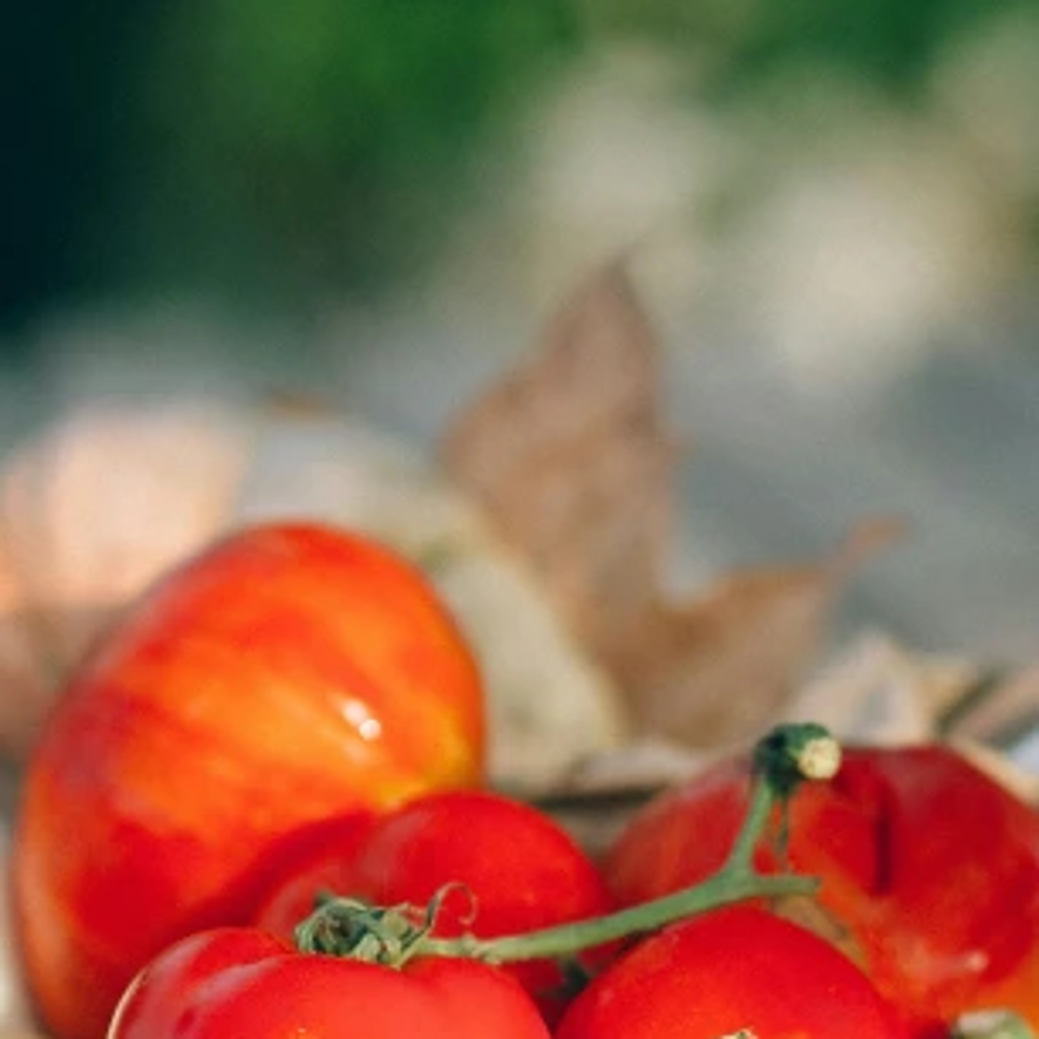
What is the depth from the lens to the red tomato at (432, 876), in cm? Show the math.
Edge pixels: (267, 893), (569, 993)
Real size across the line of sight ~ 4.7 cm
Apparent size = sqrt((569 - 267)**2 + (993 - 893)**2) = 318 px
Focal length ~ 6600 px
Distance = focal length * real size / apparent size = 6600 * 4.7 / 318 = 97.5 cm
